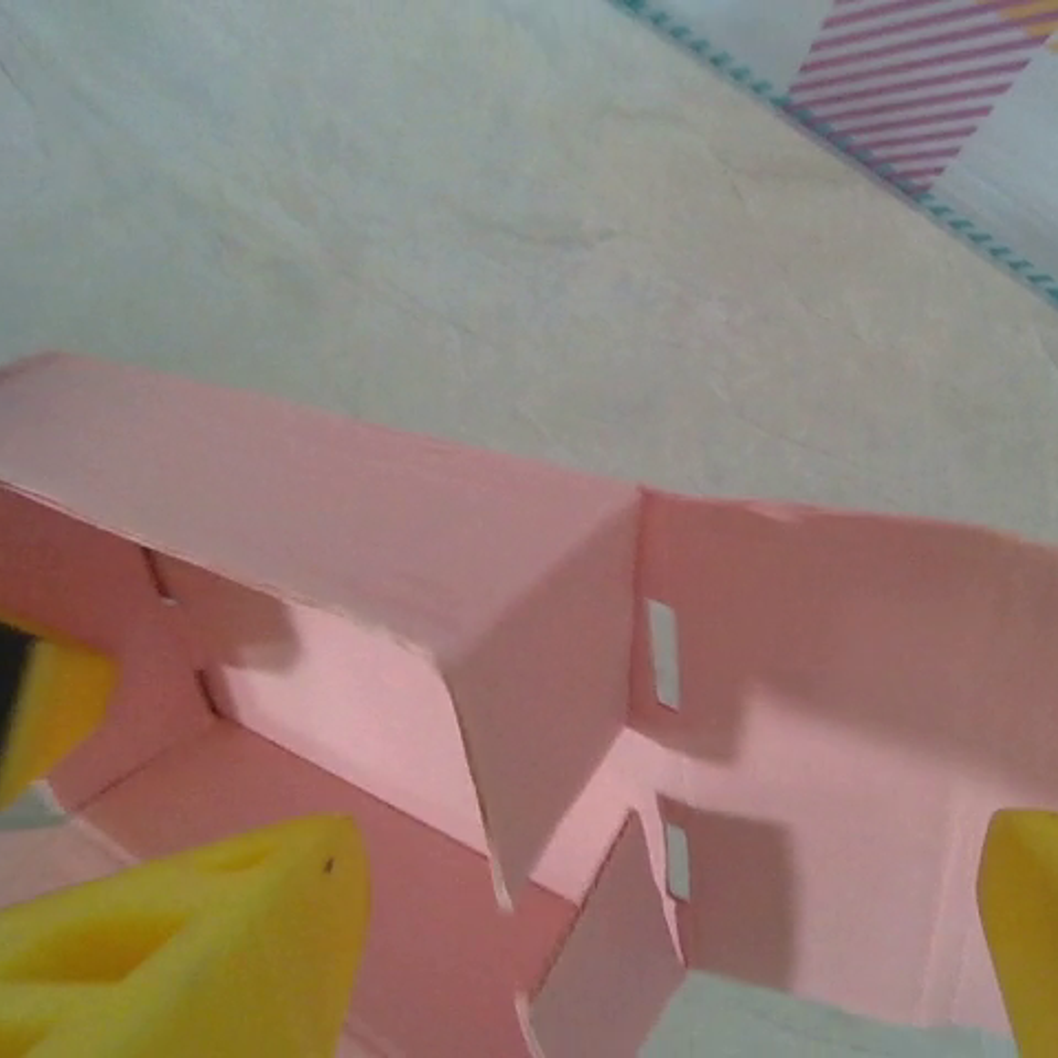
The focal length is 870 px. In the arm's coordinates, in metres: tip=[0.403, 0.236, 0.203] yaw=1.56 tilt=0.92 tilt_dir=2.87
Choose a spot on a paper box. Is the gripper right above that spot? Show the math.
Paper box: at (638, 732)
Where the gripper would land: (584, 876)
Gap right in the image ≈ 0.007 m
Gap up in the image ≈ 0.021 m
Image right, in the arm's axes = (cos(yaw), sin(yaw)) = (cos(1.56), sin(1.56)) = (0.011, 1.000)
Image up, in the arm's axes = (-sin(yaw), cos(yaw)) = (-1.000, 0.011)
Move = gap right × image right + gap up × image up = 0.007 × (0.011, 1.000) + 0.021 × (-1.000, 0.011) = (-0.021, 0.007) m
New position = tip + move = (0.403, 0.236) + (-0.021, 0.007) = (0.382, 0.243) m
Length of the move = √((-0.021)² + 0.007²) = 0.022 m
Lined up (within 0.02 m)? 0.022 ≥ 0.02, so no
